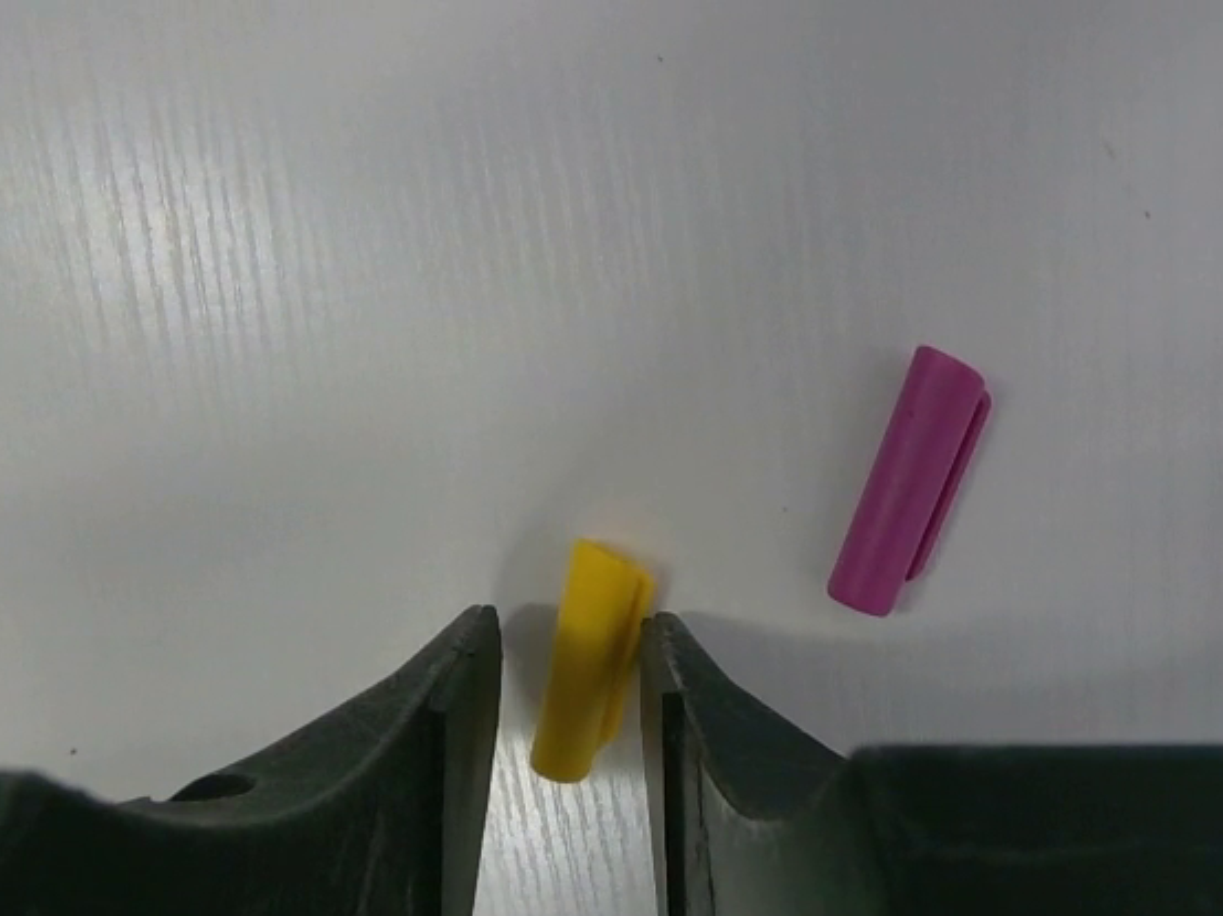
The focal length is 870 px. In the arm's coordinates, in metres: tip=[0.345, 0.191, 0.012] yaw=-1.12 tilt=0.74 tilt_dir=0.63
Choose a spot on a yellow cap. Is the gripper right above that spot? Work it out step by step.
Yellow cap: pixel (592, 665)
Going straight down, the gripper lands at: (586, 621)
Error right in the picture ≈ 0.001 m
Error up in the picture ≈ -0.007 m
Picture right, in the arm's axes = (cos(yaw), sin(yaw)) = (cos(-1.12), sin(-1.12)) = (0.436, -0.900)
Picture up, in the arm's axes = (-sin(yaw), cos(yaw)) = (0.900, 0.436)
Move = error right × picture right + error up × picture up = 0.001 × (0.436, -0.900) + (-0.007) × (0.900, 0.436) = (-0.006, -0.004) m
Target = tip + move = (0.345, 0.191) + (-0.006, -0.004) = (0.339, 0.187) m
Distance to move = √((-0.006)² + (-0.004)²) = 0.007 m
Lined up (within 0.02 m)? 0.007 < 0.02, so yes
